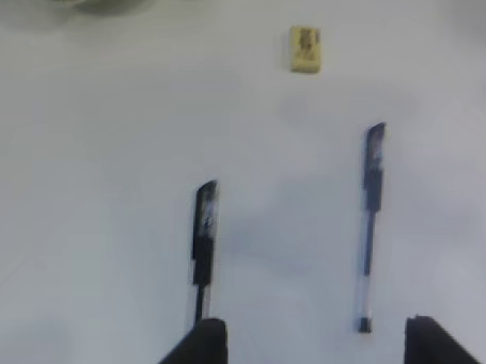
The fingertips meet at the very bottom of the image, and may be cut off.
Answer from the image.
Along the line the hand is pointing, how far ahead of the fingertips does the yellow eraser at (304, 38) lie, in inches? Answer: 12.3
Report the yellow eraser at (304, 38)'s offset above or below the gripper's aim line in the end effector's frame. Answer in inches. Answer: 2.2 up
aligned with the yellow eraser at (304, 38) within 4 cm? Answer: No.
